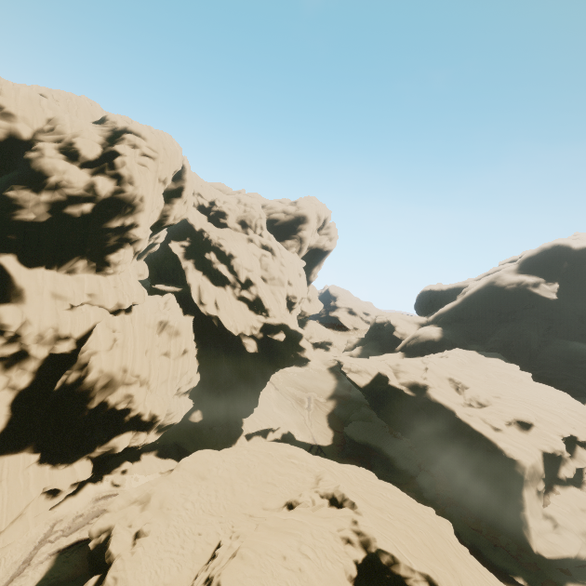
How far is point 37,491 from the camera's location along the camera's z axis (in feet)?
80.0

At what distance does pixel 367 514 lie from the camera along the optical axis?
16663 mm

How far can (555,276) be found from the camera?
6854 cm

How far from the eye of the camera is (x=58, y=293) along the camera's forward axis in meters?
27.1

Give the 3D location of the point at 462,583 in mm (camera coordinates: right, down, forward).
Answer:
(10606, 18173, 18590)

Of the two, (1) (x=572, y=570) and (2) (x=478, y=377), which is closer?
(1) (x=572, y=570)

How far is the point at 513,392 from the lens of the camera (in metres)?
44.7

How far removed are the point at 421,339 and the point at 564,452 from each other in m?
36.7

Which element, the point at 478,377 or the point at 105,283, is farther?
the point at 478,377

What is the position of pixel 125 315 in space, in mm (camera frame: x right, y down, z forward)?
(-16934, 2297, 29933)

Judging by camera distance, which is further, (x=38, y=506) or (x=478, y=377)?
(x=478, y=377)

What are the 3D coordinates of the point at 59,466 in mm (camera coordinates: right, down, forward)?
(-21415, 15873, 27109)

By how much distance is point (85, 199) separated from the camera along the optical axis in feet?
92.9

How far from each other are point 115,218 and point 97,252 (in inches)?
160

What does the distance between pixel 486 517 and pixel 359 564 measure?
93.6 feet

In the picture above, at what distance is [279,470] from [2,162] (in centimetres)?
3914

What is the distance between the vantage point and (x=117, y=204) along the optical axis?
2975 cm

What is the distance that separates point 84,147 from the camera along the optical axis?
29176mm

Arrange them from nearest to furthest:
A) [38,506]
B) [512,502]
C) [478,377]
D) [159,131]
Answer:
[38,506]
[512,502]
[159,131]
[478,377]

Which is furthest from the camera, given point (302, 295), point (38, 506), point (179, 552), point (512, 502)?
point (302, 295)

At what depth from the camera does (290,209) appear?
7732 centimetres

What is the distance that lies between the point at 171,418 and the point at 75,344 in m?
16.4

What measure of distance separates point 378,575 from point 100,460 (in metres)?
28.6
